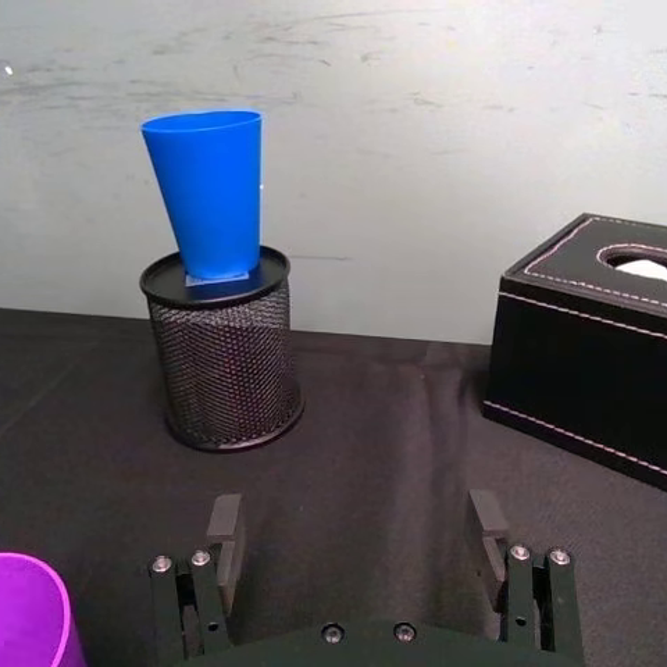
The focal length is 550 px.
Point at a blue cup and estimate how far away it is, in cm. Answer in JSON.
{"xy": [206, 153], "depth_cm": 26.0}
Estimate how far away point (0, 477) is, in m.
0.31
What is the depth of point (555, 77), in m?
0.52
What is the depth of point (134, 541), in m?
0.27
